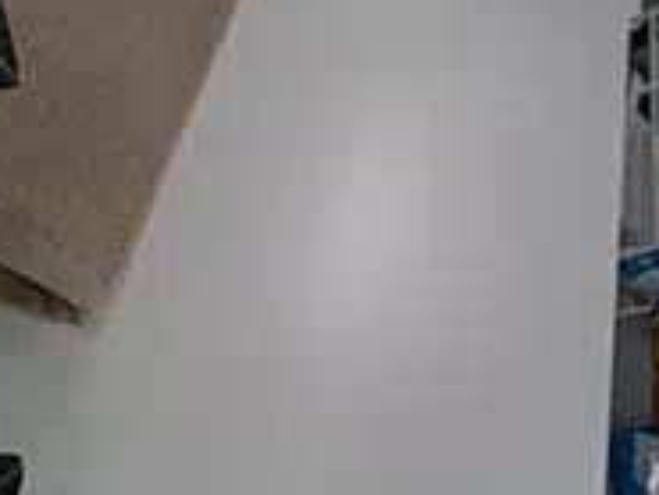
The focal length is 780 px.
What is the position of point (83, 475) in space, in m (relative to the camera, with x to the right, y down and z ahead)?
(-0.094, 0.088, 0.293)

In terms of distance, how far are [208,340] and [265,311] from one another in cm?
3.6

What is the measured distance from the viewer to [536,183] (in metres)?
0.565

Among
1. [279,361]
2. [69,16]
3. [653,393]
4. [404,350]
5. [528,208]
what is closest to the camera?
[69,16]

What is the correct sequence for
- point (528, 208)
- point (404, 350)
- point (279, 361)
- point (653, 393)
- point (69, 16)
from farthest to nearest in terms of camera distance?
point (653, 393) → point (528, 208) → point (404, 350) → point (279, 361) → point (69, 16)

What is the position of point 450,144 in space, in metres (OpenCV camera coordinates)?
(0.078, -0.067, 0.504)

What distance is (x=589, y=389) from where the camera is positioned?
0.542 meters

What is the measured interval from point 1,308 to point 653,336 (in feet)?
7.693

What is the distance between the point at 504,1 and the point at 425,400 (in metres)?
0.331

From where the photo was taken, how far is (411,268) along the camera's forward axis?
0.449 meters

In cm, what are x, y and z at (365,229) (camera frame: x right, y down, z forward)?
(1.9, -1.0, 43.1)

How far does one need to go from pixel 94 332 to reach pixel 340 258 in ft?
0.481

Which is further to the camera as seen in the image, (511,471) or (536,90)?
(536,90)

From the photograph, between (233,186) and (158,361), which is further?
(233,186)

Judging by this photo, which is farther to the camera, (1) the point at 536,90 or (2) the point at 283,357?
(1) the point at 536,90

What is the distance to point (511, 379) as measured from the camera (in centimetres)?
48.5

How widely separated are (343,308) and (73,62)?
0.179 m

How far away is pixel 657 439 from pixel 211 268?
1.924 m

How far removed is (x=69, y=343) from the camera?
30.2 centimetres

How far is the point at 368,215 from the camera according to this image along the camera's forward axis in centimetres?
43.7

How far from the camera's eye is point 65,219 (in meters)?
0.301

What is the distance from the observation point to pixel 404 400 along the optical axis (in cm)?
41.9

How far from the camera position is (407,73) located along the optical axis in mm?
494
